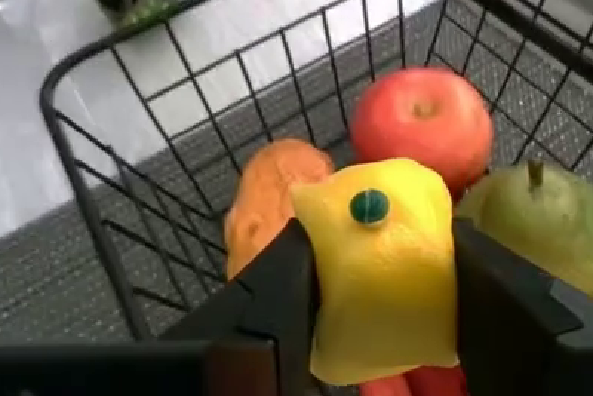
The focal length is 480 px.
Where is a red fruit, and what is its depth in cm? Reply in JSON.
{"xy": [421, 122], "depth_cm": 24.4}
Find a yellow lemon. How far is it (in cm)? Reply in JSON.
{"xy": [374, 212], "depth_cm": 9.3}
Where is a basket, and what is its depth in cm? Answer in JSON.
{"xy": [147, 141], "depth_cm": 33.1}
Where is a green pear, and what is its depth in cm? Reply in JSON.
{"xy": [532, 205], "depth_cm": 18.8}
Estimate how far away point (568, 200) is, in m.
0.189
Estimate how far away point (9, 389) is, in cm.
3.4
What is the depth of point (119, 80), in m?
0.365
